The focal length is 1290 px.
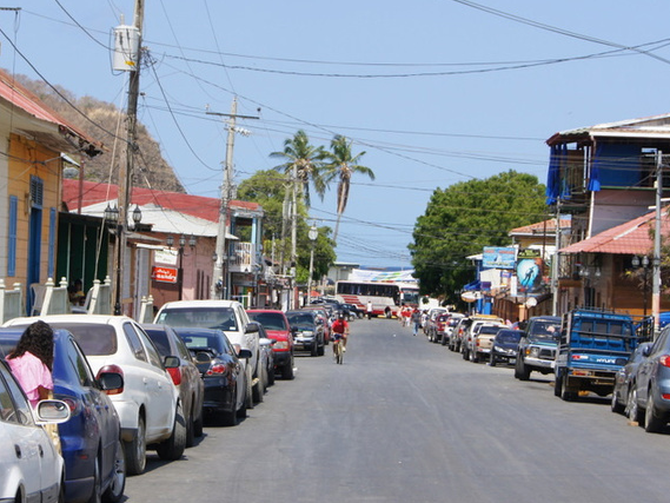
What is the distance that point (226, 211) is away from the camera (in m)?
49.1

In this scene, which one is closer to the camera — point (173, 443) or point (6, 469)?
point (6, 469)

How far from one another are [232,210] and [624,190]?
903 inches

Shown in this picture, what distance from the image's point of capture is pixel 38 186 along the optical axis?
104ft

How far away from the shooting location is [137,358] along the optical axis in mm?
13733

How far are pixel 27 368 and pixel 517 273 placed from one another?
68805 mm

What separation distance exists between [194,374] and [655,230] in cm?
3418

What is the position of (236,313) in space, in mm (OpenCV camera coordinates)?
(-1979, 1249, 25698)

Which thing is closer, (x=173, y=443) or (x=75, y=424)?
(x=75, y=424)

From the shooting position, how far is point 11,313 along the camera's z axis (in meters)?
26.1

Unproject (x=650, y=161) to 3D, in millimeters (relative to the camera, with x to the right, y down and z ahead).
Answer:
(15466, -4399, 64060)

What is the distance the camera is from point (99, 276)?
4268 centimetres

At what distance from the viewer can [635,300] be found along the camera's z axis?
198ft

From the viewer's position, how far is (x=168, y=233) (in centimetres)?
6315

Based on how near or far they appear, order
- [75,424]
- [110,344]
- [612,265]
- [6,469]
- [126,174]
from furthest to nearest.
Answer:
1. [612,265]
2. [126,174]
3. [110,344]
4. [75,424]
5. [6,469]

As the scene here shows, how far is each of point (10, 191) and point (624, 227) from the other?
3801 cm

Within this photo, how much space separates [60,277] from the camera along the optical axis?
120ft

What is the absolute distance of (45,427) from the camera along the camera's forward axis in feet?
29.8

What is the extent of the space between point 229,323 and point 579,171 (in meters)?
45.7

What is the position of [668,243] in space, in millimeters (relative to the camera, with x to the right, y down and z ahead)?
(12817, -322, 50352)

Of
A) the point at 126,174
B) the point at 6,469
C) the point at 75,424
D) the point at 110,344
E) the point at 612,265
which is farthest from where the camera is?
the point at 612,265

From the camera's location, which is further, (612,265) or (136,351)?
(612,265)

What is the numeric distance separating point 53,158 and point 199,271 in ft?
122
